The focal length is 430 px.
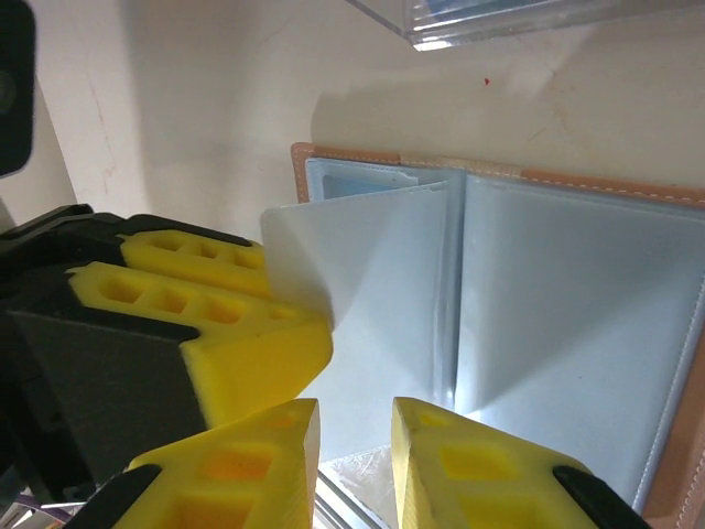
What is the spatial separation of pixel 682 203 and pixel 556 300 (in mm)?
39

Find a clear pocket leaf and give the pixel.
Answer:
[364, 259]

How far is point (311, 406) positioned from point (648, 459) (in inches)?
3.93

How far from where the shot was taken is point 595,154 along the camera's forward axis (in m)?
0.11

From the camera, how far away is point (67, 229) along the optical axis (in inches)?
4.99

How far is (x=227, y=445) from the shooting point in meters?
0.07

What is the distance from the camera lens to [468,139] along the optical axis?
0.426 ft

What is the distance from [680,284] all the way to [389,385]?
0.09 m

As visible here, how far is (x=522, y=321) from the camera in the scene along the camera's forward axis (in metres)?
0.13

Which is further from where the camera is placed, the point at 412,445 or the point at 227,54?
the point at 227,54

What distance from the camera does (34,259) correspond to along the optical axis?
11.8 cm

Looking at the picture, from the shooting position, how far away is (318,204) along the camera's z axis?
108 millimetres

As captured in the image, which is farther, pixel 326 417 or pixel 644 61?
pixel 326 417

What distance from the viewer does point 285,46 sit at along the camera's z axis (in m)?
0.17

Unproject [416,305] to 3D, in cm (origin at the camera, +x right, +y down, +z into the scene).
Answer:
(2.1, 1.3, 13.6)

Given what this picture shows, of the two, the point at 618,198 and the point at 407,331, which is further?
the point at 407,331

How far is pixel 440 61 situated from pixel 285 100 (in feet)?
0.26

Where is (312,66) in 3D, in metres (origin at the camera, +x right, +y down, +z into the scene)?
(-0.015, -0.077, 0.168)
